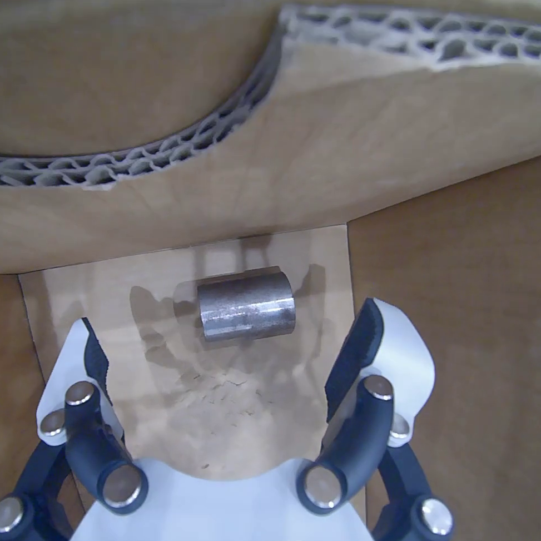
1. I'm about to grab the metal cylinder at 249,304. How wide is it?
2.0 inches
2. the depth at the metal cylinder at 249,304?
5.7 inches
